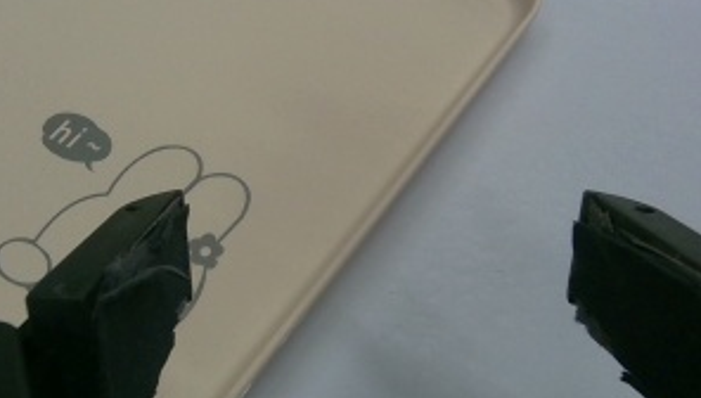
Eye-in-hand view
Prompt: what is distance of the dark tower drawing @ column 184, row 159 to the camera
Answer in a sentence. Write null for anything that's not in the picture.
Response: null

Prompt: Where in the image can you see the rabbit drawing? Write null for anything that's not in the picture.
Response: column 157, row 174

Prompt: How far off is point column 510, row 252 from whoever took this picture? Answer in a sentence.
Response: The estimated depth of point column 510, row 252 from the camera is 17.1cm.

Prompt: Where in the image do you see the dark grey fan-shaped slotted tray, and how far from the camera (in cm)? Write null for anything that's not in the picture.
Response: null

